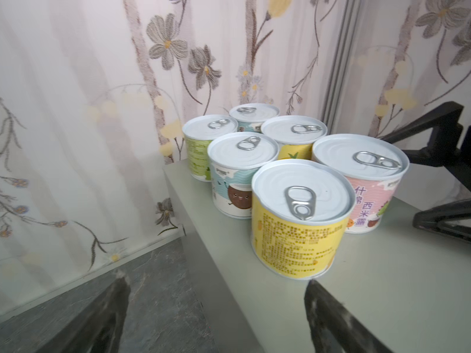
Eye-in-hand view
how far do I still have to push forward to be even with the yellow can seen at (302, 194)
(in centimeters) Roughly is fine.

Roughly 7 centimeters.

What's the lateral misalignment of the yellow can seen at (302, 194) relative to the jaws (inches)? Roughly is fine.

3 inches right.

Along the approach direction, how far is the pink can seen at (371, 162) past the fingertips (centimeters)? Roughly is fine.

Roughly 10 centimeters.

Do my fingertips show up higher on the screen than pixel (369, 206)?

No.

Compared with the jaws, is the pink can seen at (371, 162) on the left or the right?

Right.

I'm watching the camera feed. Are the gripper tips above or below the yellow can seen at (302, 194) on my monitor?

Below.

